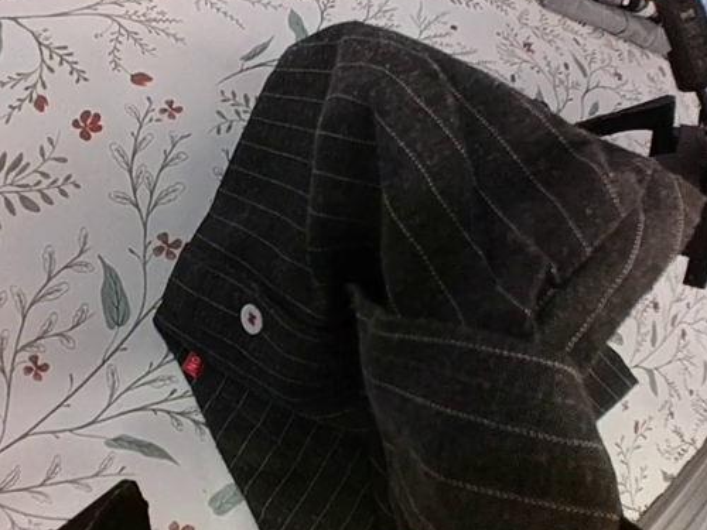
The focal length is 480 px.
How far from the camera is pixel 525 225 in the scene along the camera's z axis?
9.1cm

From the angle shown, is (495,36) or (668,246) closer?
(668,246)

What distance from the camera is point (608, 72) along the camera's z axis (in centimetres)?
41.7

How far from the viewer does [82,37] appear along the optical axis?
223 millimetres

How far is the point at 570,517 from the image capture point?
0.07 m

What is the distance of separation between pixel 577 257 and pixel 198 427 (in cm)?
18.7

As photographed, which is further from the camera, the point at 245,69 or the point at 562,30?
the point at 562,30

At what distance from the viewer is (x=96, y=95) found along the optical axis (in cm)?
22.1

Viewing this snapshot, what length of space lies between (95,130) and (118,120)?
0.52 inches

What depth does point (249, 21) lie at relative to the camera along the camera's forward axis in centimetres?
26.6

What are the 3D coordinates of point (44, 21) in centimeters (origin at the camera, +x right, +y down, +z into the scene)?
(-17.8, -14.1, 21.5)

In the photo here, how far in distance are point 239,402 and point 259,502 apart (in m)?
0.05

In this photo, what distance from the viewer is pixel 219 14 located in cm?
25.9

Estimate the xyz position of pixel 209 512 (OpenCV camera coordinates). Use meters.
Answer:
(-0.068, 0.118, 0.202)

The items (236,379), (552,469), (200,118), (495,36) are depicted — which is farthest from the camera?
(495,36)

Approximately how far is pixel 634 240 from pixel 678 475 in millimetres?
409

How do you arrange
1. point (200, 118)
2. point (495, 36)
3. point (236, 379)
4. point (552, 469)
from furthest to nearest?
point (495, 36)
point (200, 118)
point (236, 379)
point (552, 469)

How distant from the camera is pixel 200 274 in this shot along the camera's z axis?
0.20 m

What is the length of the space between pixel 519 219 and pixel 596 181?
0.058ft

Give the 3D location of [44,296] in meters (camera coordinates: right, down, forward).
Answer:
(-0.144, 0.014, 0.193)

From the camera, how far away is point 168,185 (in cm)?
22.8

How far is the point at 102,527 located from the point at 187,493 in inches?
5.74
